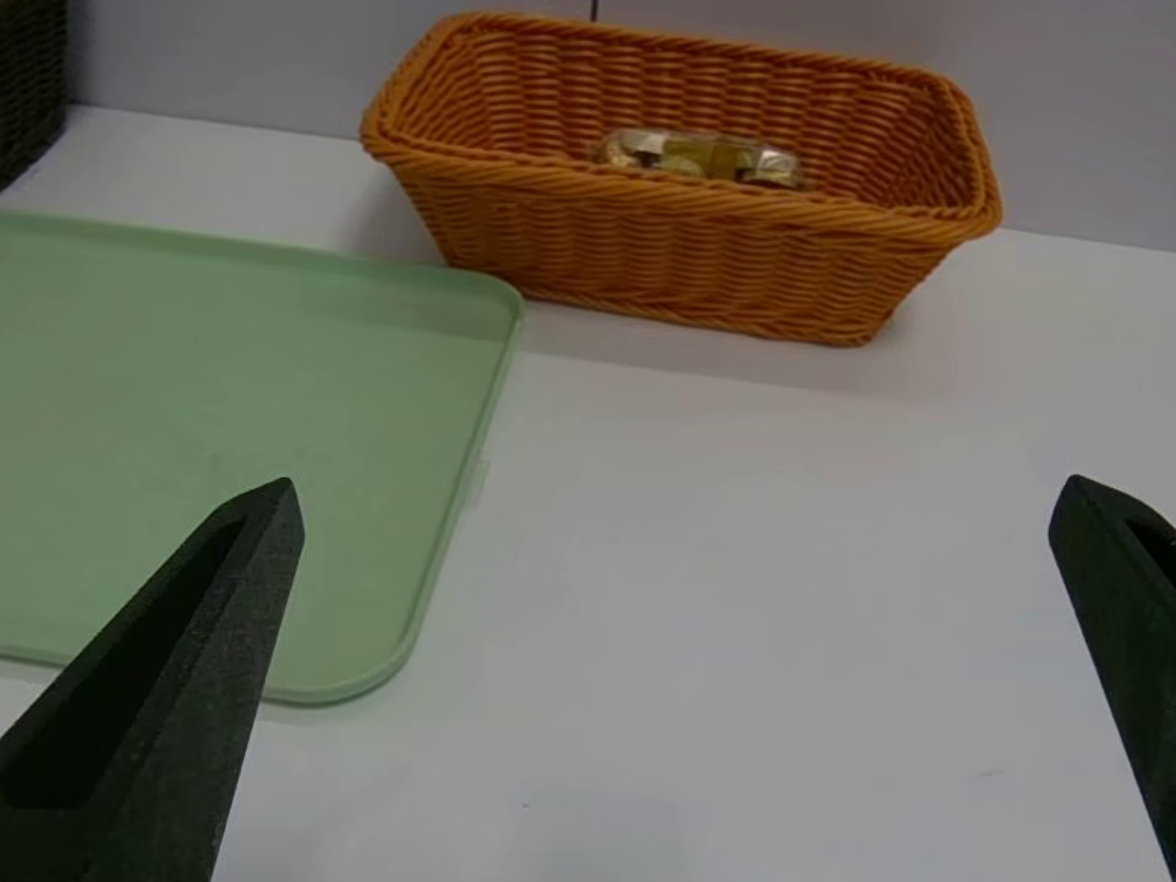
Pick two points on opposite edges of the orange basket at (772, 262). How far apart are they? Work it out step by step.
Physical span ≈ 28.2 cm
Edge pixels: (361, 138), (997, 221)
Apparent span = √((997 − 361)² + (221 − 138)²) = 641 px
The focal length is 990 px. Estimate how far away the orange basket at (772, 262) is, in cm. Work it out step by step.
Distance from the camera = focal length × physical span ÷ apparent span = 990 × 28.2 ÷ 641 = 43.6 cm
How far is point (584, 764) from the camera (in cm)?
31.7
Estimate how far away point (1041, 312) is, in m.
0.540
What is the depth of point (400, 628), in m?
0.350
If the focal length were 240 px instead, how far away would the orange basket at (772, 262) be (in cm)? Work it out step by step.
Distance from the camera = focal length × physical span ÷ apparent span = 240 × 28.2 ÷ 641 = 10.6 cm
